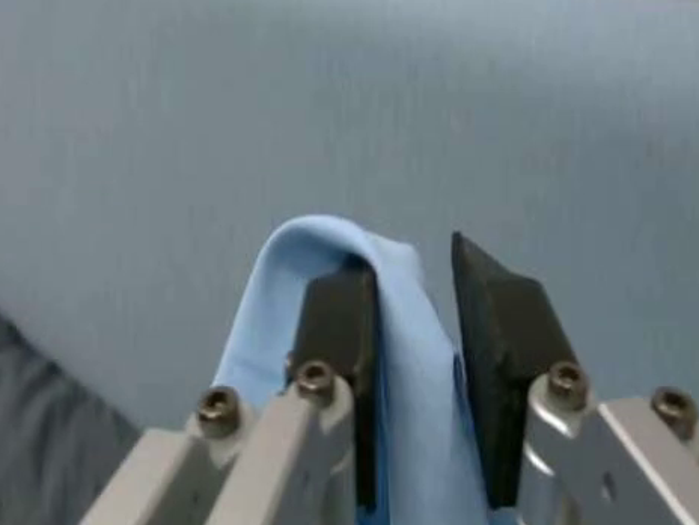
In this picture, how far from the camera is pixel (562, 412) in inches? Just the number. 3.4
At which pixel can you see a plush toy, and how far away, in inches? not in view
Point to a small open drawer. small open drawer not found
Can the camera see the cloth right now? yes
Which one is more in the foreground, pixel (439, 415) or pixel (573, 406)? pixel (573, 406)
